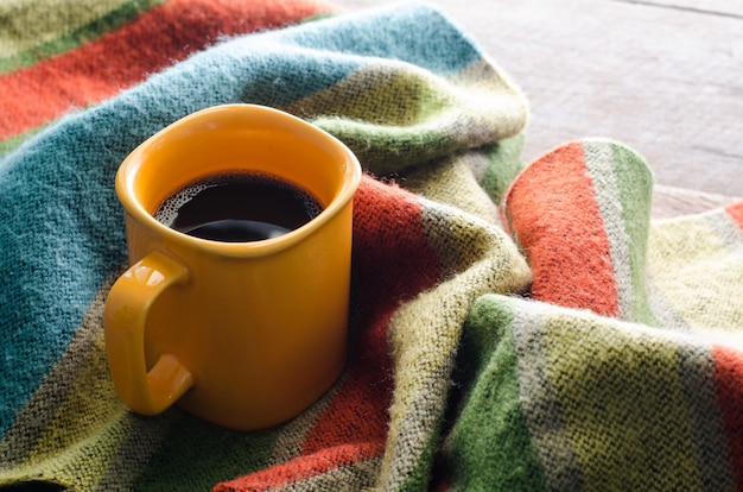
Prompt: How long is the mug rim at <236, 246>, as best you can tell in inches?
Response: 3.3

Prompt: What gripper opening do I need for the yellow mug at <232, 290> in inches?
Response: 3.2

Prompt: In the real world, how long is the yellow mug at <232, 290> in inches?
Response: 4.6

